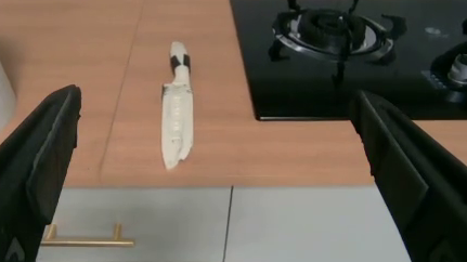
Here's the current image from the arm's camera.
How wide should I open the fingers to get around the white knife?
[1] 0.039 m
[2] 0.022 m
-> 1
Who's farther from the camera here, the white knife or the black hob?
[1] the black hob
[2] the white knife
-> 1
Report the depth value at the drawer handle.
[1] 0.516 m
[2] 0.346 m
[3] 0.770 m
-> 1
